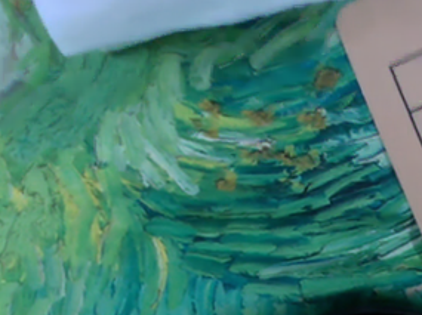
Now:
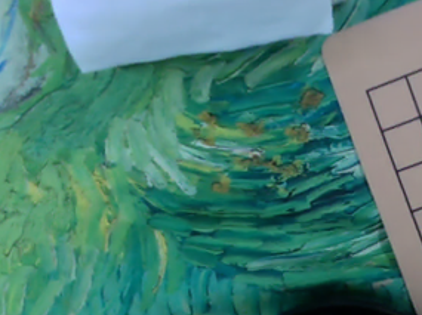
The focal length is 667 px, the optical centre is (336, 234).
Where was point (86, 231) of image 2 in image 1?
[76, 241]
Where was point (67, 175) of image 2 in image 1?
[54, 178]
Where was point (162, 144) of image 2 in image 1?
[159, 138]
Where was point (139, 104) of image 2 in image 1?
[133, 94]
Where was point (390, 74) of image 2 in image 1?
[416, 45]
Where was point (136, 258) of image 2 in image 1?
[133, 269]
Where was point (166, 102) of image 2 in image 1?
[163, 91]
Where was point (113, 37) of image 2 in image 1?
[95, 11]
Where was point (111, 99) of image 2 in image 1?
[102, 91]
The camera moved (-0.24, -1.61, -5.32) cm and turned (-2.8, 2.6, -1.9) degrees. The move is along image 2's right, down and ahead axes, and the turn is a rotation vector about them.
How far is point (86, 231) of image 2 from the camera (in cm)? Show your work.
Same point in image 1: (76, 241)
Lens distortion: small
With the camera's turn undone = (76, 241) rotated by (2.8, -2.6, 1.9) degrees = (41, 199)
Shift in x = 41 − 86 = -45 px
Pixels from centre = 41 − 336 = -295 px
Depth = (focal length × move right − pixels from centre × move ahead) / shift = (667 × (-0.24) − (-295) × (-5.32)) / (-45) = (-160.08 − 1569.4) / (-45) = -1729.48 / (-45) = 38.4 cm
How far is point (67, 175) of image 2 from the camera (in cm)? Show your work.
Same point in image 1: (54, 178)
Lens distortion: small
With the camera's turn undone = (54, 178) rotated by (2.8, -2.6, 1.9) degrees = (18, 133)
Shift in x = 18 − 67 = -49 px
Pixels from centre = 18 − 336 = -318 px
Depth = (focal length × move right − pixels from centre × move ahead) / shift = (667 × (-0.24) − (-318) × (-5.32)) / (-49) = (-160.08 − 1691.76) / (-49) = -1851.84 / (-49) = 37.8 cm
